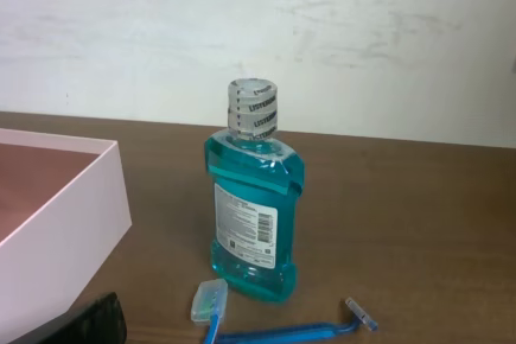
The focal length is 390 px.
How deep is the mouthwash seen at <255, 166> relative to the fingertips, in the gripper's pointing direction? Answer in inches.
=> 6.3
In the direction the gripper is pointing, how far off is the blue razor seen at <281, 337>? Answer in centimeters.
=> 13.2
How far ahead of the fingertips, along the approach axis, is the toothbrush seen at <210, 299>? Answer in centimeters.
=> 16.0
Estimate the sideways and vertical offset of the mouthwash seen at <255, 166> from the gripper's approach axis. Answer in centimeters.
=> left: 3.6, down: 3.1
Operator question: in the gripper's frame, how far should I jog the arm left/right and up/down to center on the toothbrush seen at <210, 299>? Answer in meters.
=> left: 0.078, down: 0.145
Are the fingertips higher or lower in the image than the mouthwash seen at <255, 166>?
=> lower
